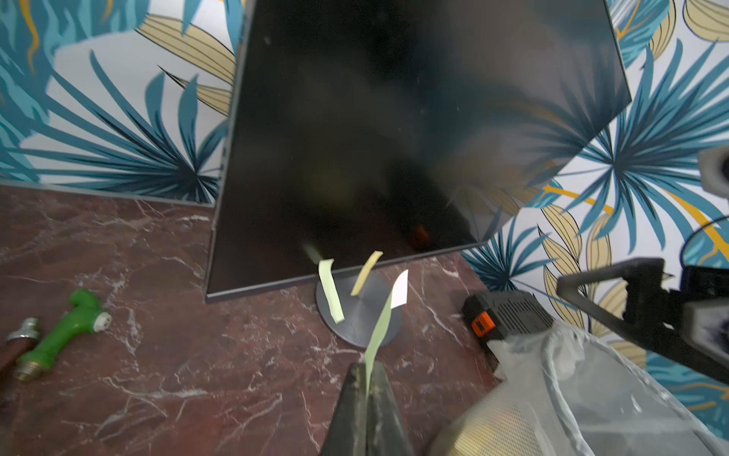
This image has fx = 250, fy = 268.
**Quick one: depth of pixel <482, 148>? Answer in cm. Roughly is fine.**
30 cm, roughly.

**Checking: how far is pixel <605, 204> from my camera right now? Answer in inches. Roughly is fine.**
About 26 in from the camera.

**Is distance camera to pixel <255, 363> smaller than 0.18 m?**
Nope.

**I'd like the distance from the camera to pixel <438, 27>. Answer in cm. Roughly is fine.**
Maybe 17 cm.

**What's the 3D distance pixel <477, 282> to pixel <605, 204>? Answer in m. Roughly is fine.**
Approximately 0.39 m.

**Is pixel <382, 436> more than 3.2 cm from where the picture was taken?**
Yep.

